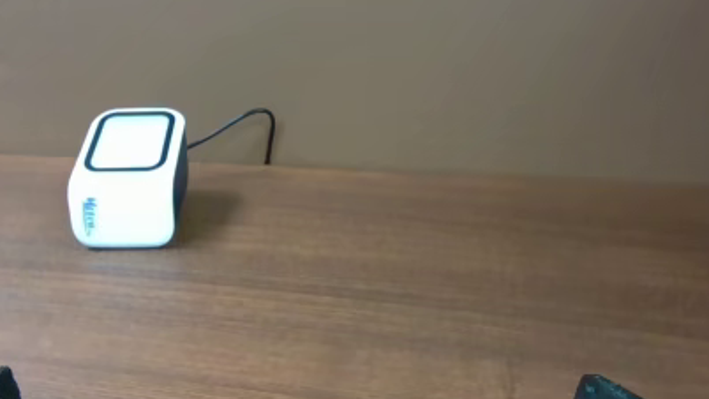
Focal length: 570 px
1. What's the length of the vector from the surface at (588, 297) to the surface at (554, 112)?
8.9 inches
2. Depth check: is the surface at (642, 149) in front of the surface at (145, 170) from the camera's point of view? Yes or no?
No
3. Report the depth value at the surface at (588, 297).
17.3 inches
